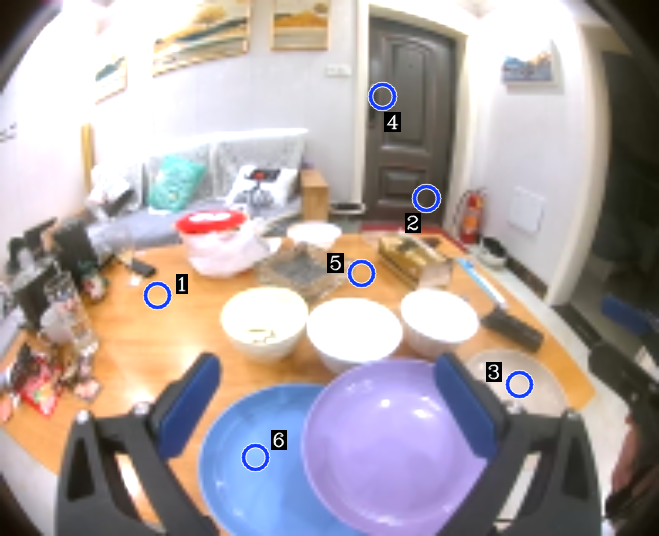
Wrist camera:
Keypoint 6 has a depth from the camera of 0.208 meters.
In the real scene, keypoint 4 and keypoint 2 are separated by 1.026 meters, point to point.
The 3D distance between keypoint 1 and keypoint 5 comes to 0.449 meters.
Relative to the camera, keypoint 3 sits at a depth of 0.274 meters.
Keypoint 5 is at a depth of 0.548 meters.
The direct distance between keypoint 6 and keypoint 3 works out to 0.370 meters.
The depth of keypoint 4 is 1.639 meters.
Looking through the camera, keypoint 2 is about 2.170 meters away.
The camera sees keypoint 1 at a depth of 0.449 meters.
